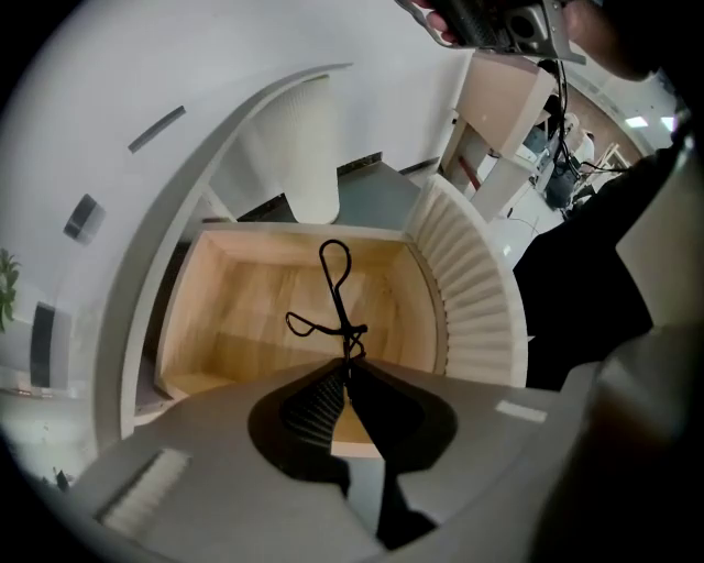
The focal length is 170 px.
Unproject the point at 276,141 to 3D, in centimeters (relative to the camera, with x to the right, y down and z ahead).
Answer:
(-26.0, -49.0, 45.9)

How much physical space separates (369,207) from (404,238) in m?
0.929

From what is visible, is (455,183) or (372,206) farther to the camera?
(455,183)

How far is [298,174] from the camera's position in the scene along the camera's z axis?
0.607 m

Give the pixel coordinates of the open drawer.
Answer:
(252,319)

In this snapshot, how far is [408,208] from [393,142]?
0.664 meters

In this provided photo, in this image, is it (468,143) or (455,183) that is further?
(455,183)

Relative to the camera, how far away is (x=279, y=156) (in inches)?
20.69

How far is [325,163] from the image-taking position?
0.617 m

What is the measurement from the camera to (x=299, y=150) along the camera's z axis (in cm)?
50.7

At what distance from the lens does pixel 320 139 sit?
1.685 feet

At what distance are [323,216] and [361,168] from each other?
630 millimetres

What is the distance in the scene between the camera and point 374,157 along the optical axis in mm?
1166

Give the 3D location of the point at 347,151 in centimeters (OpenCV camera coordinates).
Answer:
(-2.0, -89.5, 98.9)

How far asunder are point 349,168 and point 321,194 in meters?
0.586

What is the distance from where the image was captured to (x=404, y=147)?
1.224 m

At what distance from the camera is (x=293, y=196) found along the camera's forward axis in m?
0.736

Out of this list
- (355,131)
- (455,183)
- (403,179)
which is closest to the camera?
(355,131)
